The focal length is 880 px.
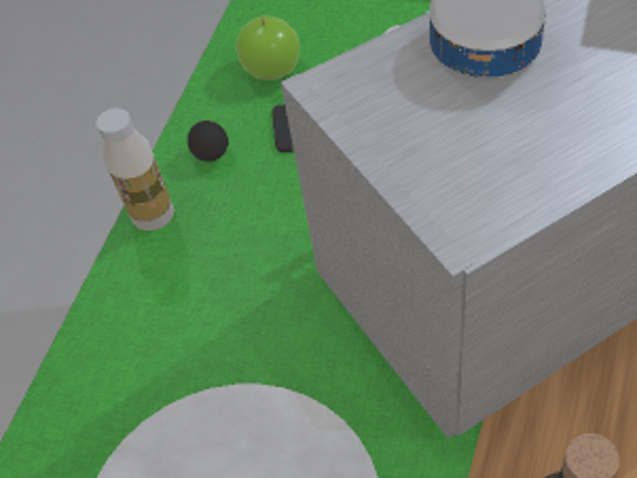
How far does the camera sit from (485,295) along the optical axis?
58.3 cm

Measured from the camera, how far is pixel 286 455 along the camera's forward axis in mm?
747

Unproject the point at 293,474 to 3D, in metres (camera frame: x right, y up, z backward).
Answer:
(-0.022, -0.198, -0.736)

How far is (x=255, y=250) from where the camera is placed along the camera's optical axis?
0.889m

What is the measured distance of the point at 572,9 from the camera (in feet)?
2.257

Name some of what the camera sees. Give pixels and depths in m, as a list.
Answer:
- bottle (134, 170): 0.849 m
- ball (208, 140): 0.935 m

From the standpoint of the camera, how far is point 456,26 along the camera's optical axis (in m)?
0.636

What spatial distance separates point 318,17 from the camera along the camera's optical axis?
109.4 cm

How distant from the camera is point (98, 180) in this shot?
86.93 inches

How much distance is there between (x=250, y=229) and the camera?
0.906 m

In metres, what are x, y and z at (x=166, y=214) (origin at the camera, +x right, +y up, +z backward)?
(-0.152, 0.024, -0.914)
